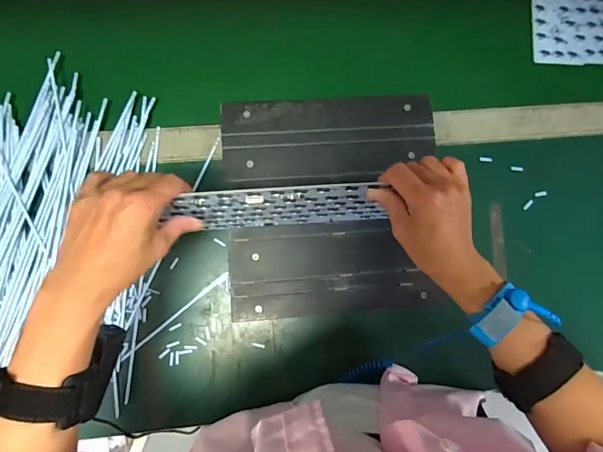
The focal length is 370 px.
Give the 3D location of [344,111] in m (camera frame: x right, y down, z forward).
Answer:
(0.052, -0.136, 0.438)

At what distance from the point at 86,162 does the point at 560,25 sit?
620mm

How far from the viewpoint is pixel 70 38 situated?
47.3 cm

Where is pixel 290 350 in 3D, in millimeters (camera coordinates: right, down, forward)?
(-12, 144, 426)

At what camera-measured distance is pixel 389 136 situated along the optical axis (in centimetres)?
43.2

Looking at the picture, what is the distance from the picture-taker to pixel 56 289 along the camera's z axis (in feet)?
0.827

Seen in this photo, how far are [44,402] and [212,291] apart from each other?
20.0 cm

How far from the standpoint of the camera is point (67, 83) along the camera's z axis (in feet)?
1.444

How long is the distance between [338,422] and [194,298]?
223 mm

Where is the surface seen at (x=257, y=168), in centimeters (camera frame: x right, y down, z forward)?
(-4.9, -6.7, 42.9)

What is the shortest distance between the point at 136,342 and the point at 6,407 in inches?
7.47

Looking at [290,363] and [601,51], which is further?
[601,51]

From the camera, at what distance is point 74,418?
0.833 feet

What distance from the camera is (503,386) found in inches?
11.22

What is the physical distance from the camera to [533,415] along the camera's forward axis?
0.271 metres

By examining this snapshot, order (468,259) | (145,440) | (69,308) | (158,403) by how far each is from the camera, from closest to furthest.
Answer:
(69,308)
(468,259)
(158,403)
(145,440)

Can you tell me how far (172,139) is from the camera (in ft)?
1.447

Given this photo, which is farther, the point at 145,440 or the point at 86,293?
the point at 145,440

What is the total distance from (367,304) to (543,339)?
0.185 metres

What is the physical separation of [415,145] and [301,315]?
24.0cm

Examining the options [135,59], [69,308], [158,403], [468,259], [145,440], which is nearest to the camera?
[69,308]

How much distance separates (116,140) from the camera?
43.8 cm

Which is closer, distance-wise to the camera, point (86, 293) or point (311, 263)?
point (86, 293)
